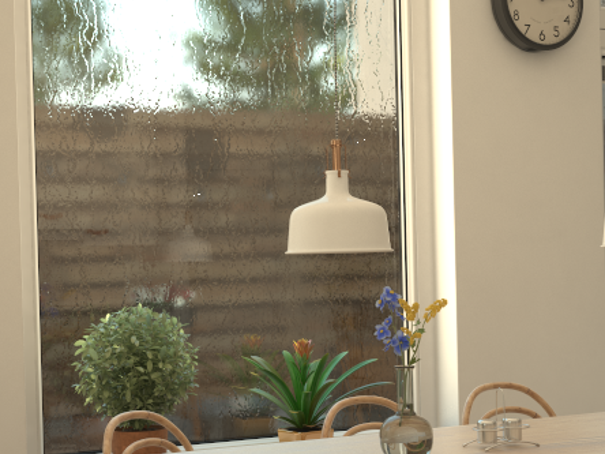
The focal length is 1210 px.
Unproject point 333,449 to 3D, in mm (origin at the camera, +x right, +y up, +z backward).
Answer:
(73, -529, -2861)

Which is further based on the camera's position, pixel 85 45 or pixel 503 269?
pixel 503 269

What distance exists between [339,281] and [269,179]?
0.45 meters

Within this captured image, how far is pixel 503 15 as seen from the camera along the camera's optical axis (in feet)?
14.3

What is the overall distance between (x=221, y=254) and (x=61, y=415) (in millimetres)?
758

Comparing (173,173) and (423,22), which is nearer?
(173,173)

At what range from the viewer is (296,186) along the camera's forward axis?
4217mm

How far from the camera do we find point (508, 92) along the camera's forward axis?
443 centimetres

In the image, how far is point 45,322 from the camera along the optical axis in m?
3.79

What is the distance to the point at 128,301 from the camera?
154 inches

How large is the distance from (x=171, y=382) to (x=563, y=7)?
2.03m

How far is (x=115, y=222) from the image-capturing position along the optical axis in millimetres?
3910

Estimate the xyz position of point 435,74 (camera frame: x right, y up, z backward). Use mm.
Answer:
(476, 547, -4406)

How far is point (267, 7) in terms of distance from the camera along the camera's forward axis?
4.19 meters

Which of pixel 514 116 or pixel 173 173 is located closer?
pixel 173 173

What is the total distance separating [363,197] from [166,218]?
0.75m

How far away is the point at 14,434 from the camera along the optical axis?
355 cm

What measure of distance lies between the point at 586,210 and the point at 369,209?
2.27 metres

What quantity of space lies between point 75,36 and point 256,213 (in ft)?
2.78

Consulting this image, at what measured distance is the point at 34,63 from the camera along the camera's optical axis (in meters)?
3.81
